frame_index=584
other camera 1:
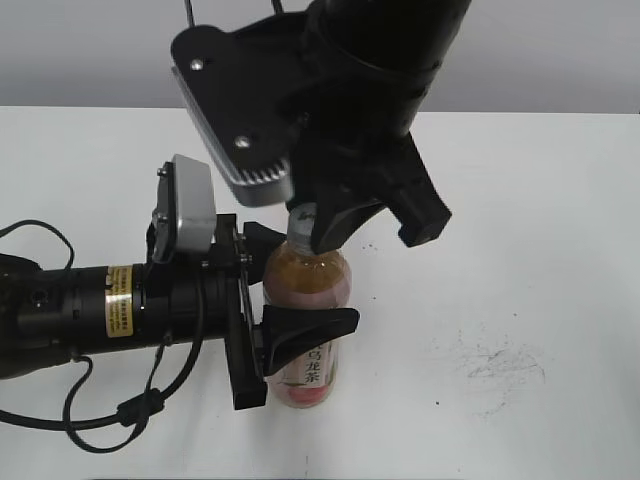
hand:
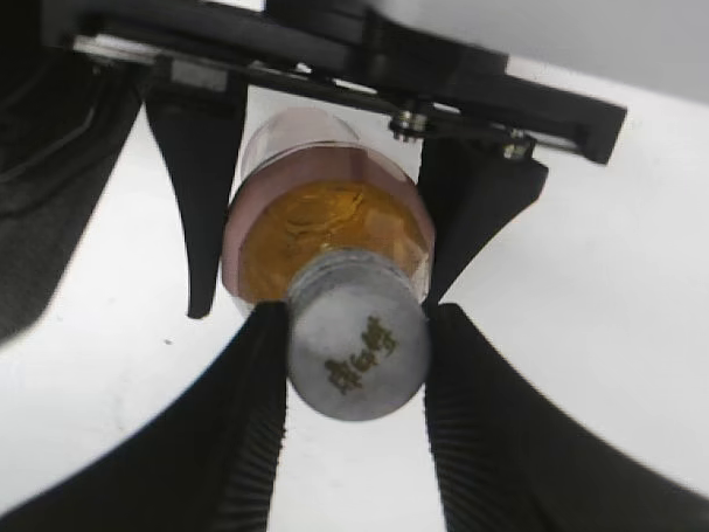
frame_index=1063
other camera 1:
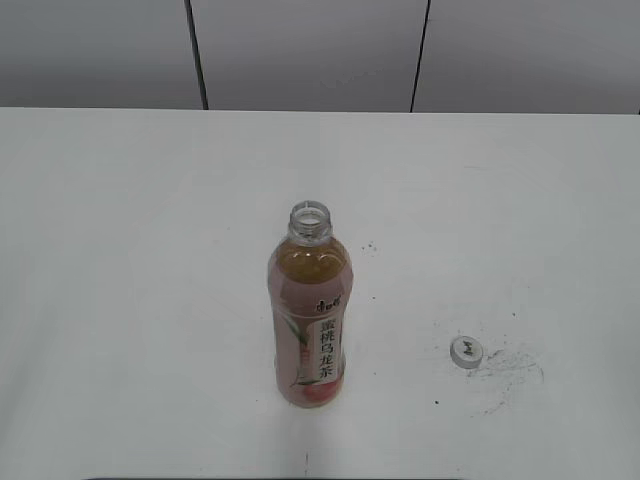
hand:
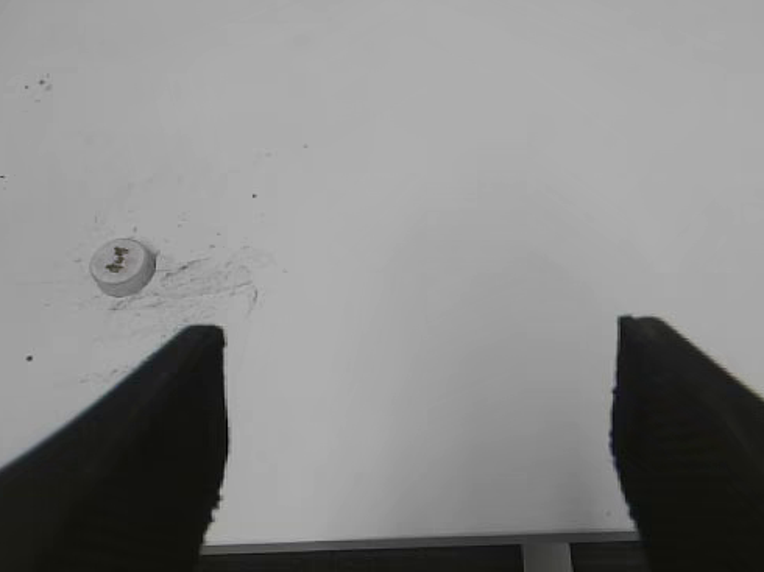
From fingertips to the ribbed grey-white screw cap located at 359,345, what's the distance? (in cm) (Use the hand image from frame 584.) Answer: ~1.2 centimetres
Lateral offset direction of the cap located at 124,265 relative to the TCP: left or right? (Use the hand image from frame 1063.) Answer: left
